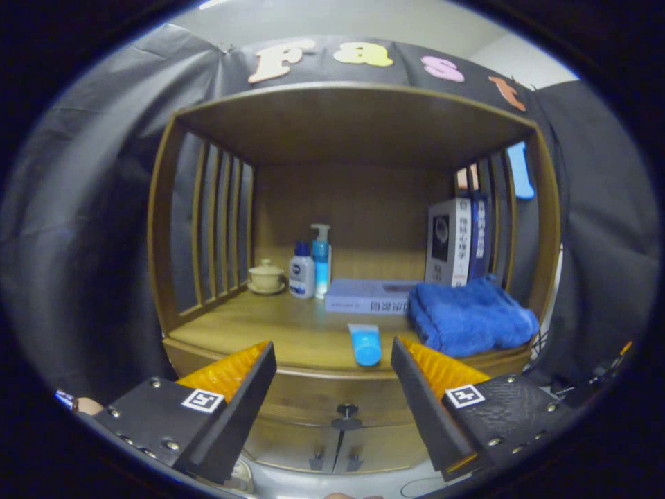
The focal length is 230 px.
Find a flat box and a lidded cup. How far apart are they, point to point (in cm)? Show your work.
Flat box: pixel (369, 296), depth ≈ 42.3 cm
Lidded cup: pixel (266, 276), depth ≈ 49.5 cm
Difference in the image plane ≈ 22.4 cm
Depth difference = 49.5 - 42.3 = 7.2 cm
Distance = sqrt(difference in the image plane^2 + depth difference^2) = sqrt(22.4^2 + 7.2^2) = 23.5 cm
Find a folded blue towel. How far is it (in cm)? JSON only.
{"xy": [470, 313], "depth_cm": 25.5}
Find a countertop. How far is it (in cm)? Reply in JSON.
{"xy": [274, 326], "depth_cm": 34.4}
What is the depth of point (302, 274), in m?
0.49
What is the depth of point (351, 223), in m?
0.57
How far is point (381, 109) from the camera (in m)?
0.26
